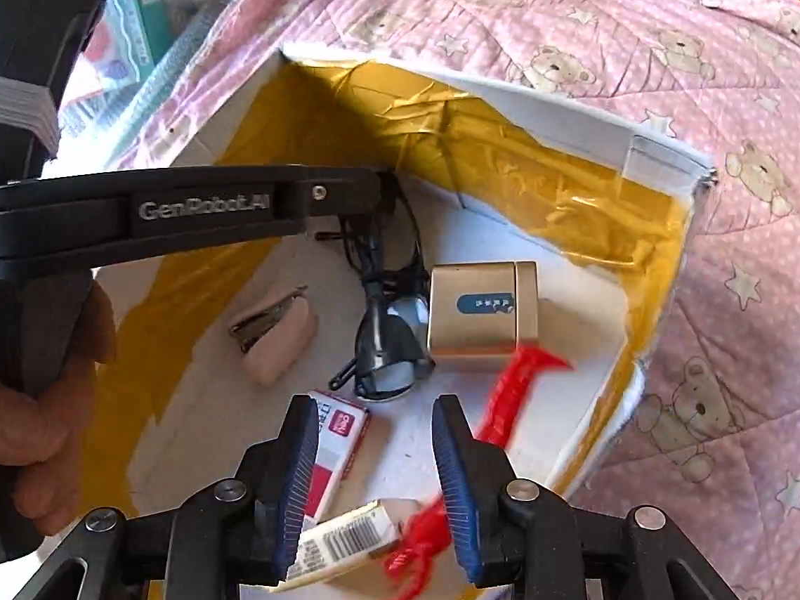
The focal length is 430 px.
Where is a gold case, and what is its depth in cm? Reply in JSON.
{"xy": [482, 316], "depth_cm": 19.0}
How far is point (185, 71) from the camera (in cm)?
44.3
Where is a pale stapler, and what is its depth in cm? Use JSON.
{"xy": [274, 334], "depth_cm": 25.3}
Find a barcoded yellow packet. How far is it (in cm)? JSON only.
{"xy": [341, 544], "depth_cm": 16.5}
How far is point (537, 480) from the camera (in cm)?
19.4
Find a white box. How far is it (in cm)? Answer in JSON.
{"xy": [587, 116], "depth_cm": 13.2}
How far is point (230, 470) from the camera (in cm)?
25.3
